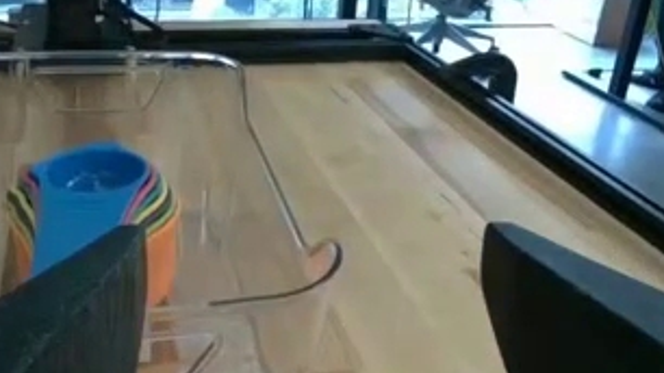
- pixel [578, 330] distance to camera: 86 mm
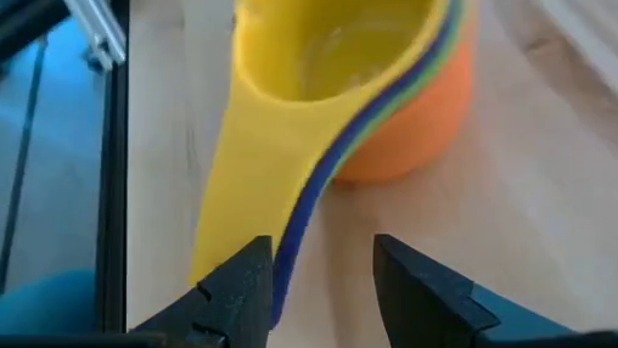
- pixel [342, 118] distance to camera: 112 mm
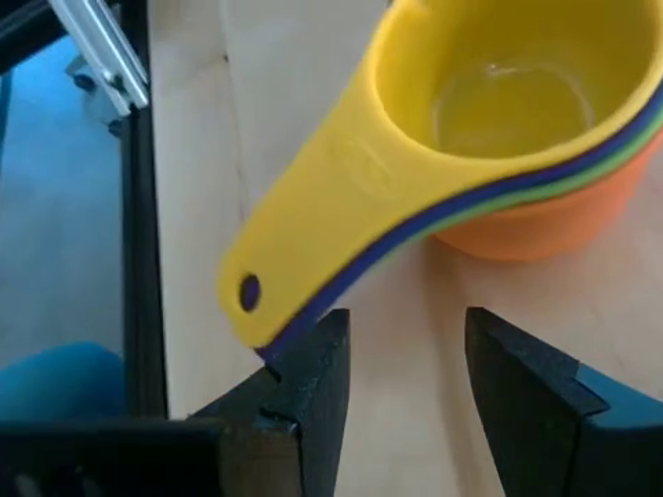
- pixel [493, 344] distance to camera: 85 mm
